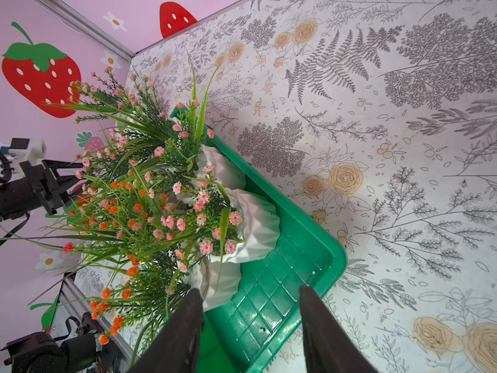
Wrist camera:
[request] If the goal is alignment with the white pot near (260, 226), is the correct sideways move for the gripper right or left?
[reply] Right
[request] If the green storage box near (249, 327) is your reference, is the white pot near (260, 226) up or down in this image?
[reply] Up
